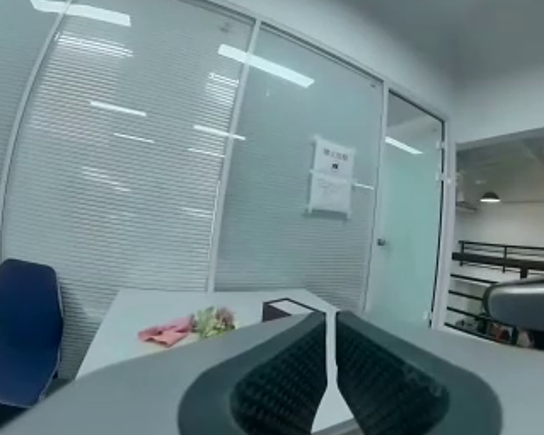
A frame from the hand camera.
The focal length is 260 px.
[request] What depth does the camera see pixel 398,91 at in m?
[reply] Roughly 1.84 metres from the viewpoint.
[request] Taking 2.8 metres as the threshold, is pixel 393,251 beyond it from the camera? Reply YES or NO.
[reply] NO
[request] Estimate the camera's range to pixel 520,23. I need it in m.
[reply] Approximately 1.35 metres.
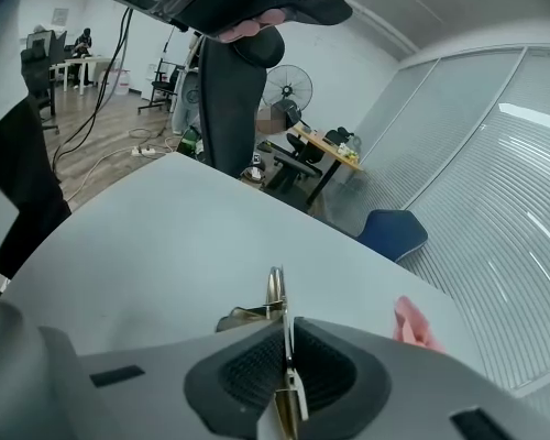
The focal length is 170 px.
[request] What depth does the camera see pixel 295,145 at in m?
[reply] Roughly 2.38 metres from the viewpoint.
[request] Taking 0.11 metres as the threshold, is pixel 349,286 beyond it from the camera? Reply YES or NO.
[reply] YES
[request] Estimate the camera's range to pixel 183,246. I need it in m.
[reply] Approximately 0.16 metres.
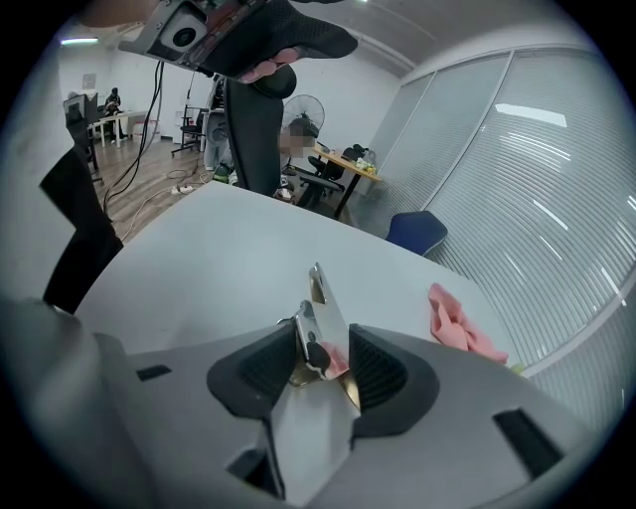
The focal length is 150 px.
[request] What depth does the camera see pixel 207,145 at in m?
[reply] Roughly 1.58 metres from the viewpoint.
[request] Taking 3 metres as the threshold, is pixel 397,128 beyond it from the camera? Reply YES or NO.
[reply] NO
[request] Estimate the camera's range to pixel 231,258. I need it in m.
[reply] Approximately 0.16 metres.
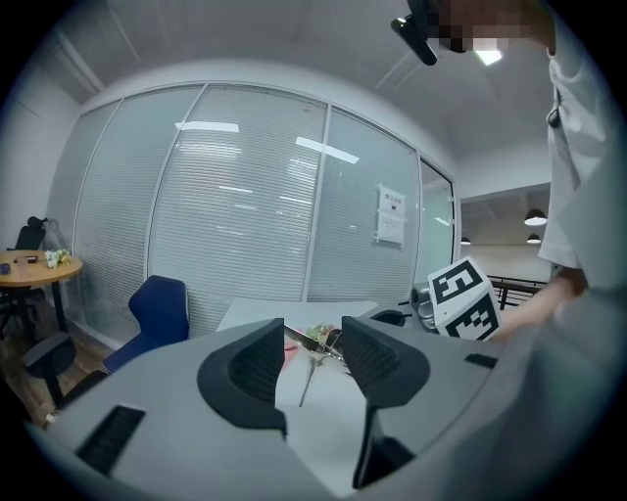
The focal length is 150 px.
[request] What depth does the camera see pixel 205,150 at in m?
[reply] Roughly 0.76 metres from the viewpoint.
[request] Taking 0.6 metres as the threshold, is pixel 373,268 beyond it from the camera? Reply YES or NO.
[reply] YES
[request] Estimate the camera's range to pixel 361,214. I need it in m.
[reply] Approximately 1.10 metres.
